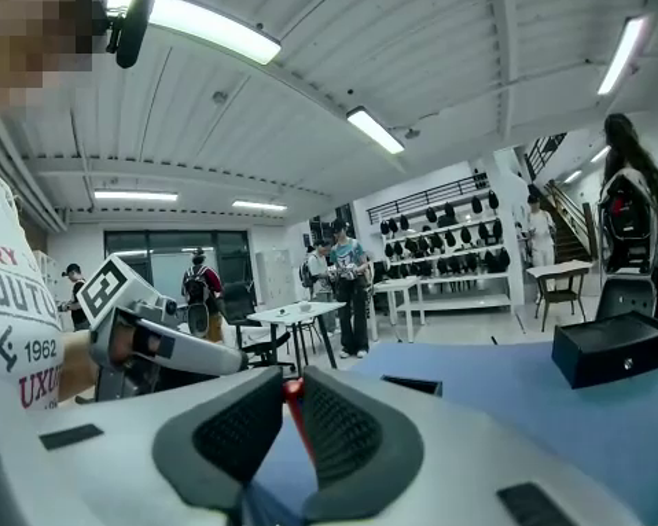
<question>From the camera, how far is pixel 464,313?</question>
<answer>It's 311 cm away.</answer>
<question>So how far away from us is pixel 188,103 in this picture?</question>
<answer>Looks like 138 cm.</answer>
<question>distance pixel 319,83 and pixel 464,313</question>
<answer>That's roughly 372 cm.</answer>
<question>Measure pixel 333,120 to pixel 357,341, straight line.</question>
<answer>About 259 cm.</answer>
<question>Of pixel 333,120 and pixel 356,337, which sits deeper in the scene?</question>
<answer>pixel 356,337</answer>
